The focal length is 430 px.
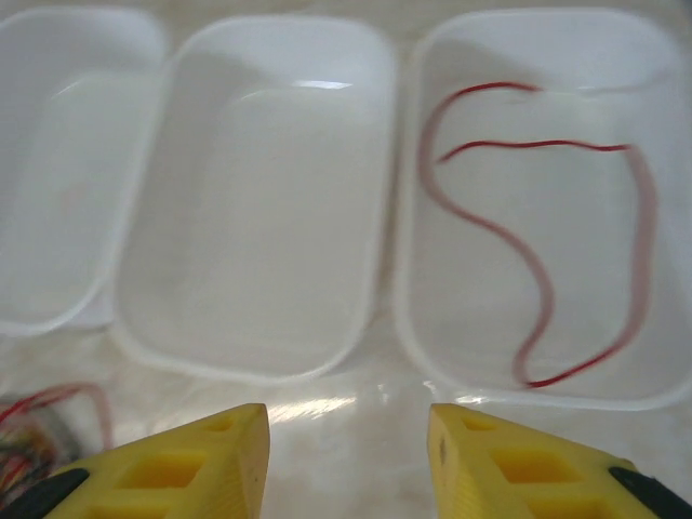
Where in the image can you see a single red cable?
[530,144]

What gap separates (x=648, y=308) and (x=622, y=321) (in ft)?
0.058

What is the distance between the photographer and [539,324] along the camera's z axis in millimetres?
282

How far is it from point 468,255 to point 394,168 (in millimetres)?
88

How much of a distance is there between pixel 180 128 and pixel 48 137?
0.155 metres

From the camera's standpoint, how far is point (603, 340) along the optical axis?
27.4 centimetres

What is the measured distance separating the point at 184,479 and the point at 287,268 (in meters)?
0.245

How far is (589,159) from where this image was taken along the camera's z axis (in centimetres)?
30.5

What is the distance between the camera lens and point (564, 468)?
0.216 ft

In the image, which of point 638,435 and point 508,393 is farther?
point 638,435

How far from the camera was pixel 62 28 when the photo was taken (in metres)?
0.336

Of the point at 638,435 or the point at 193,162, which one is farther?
the point at 193,162

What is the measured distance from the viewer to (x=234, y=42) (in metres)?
0.312

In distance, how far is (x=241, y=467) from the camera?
0.070 m

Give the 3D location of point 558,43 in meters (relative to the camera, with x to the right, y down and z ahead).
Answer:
(0.145, -0.151, 0.288)

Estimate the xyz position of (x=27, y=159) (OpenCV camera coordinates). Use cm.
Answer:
(-27.3, -9.0, 36.0)

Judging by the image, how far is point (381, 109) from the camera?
0.329 m

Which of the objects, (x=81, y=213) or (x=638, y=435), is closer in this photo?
(x=638, y=435)
